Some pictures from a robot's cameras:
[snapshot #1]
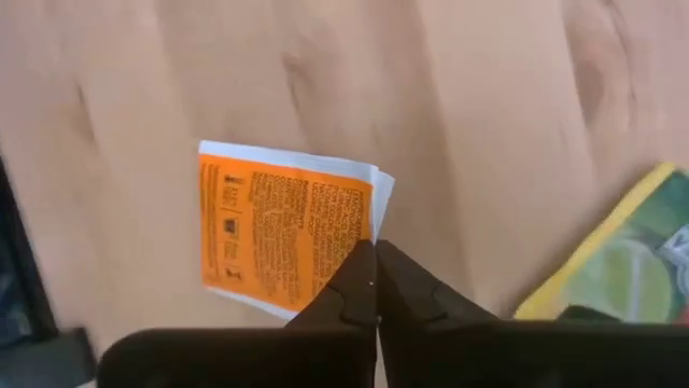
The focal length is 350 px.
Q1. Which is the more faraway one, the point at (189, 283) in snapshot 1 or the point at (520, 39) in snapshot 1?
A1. The point at (189, 283) in snapshot 1 sits farther back.

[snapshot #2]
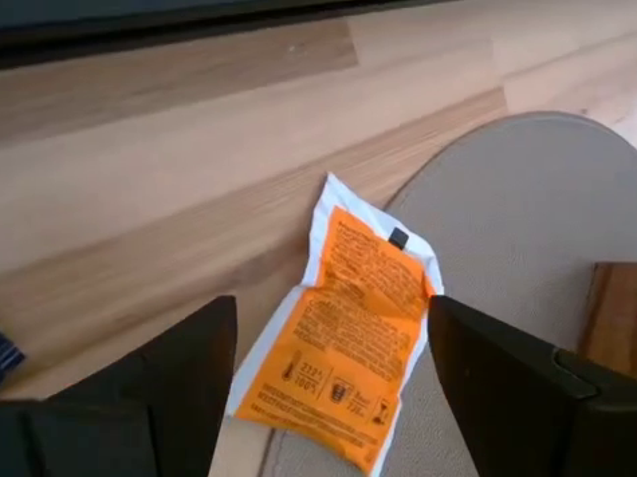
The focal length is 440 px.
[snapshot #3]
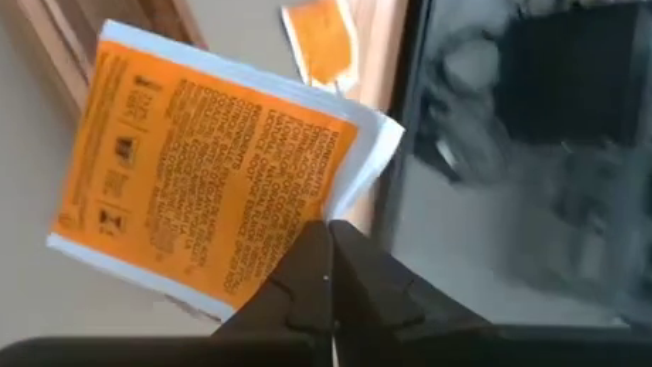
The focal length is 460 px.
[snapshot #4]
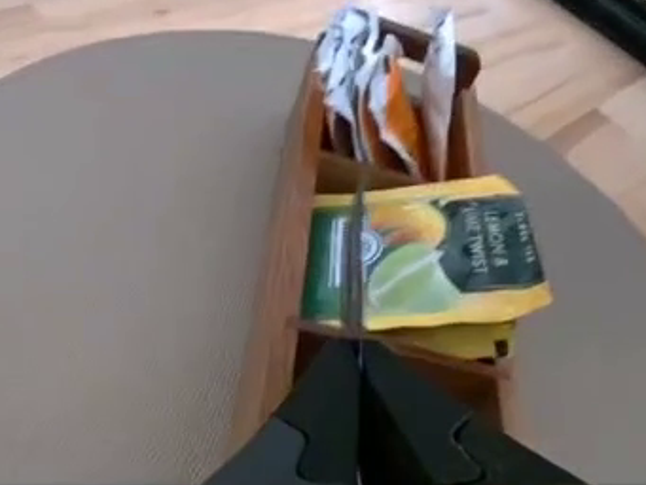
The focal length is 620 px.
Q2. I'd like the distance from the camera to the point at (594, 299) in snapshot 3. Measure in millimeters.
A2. It's about 2328 mm away.

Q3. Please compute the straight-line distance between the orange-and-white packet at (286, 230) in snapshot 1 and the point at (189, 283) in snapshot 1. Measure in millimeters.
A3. Straight line: 53 mm.

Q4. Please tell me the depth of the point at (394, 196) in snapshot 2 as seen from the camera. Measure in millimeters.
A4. It's 154 mm away.

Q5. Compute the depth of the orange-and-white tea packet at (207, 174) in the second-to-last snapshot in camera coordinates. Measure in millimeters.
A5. About 108 mm.

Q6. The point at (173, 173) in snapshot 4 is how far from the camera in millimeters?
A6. It's roughly 264 mm from the lens.

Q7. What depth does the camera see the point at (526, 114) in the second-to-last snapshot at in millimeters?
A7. About 2169 mm.

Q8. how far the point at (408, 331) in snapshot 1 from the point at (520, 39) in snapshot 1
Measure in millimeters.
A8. Somewhere around 97 mm.

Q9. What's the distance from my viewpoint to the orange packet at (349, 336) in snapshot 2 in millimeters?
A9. That's 129 mm.

